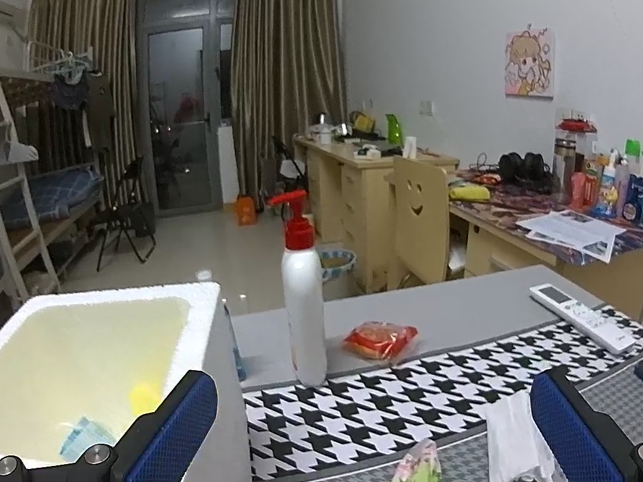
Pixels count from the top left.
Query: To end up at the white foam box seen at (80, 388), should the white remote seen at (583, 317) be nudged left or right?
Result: left
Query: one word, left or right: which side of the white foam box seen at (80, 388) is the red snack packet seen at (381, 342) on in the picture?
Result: right
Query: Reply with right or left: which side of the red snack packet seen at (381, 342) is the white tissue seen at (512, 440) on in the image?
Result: right
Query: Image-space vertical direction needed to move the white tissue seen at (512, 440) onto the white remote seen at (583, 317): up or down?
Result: up
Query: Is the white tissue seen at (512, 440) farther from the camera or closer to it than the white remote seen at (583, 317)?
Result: closer
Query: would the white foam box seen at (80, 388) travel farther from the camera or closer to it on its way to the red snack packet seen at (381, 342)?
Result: farther
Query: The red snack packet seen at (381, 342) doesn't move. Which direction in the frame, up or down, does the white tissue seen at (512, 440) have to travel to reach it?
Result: up
